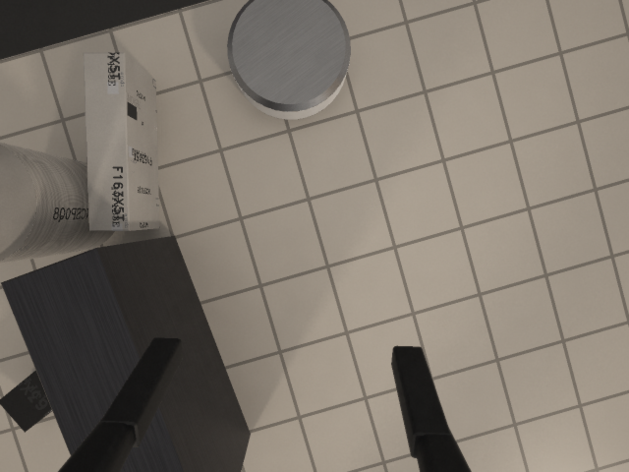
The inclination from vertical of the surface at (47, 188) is 0°.
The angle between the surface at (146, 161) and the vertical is 0°.
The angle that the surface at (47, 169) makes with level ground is 90°.
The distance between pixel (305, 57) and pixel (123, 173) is 142mm.
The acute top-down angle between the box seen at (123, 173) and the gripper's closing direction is 88°.
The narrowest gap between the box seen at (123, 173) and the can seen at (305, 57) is 59mm.
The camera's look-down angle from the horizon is 87°.
